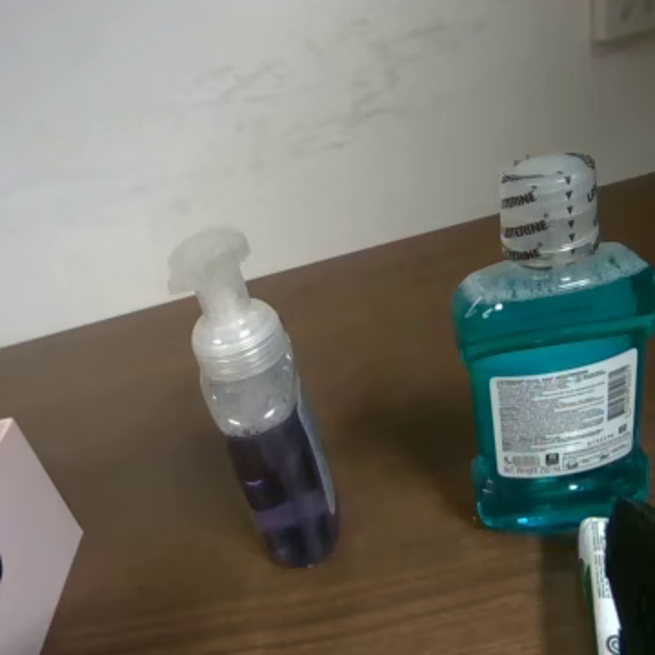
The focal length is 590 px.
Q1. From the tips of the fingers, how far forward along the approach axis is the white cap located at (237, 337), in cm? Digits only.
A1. 14.8

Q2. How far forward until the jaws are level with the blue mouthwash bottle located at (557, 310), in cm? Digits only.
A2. 12.8

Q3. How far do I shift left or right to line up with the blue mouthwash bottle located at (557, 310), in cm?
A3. right: 10.1

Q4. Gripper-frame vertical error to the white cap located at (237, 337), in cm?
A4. down: 3.4

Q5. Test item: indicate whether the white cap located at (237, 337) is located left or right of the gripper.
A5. left

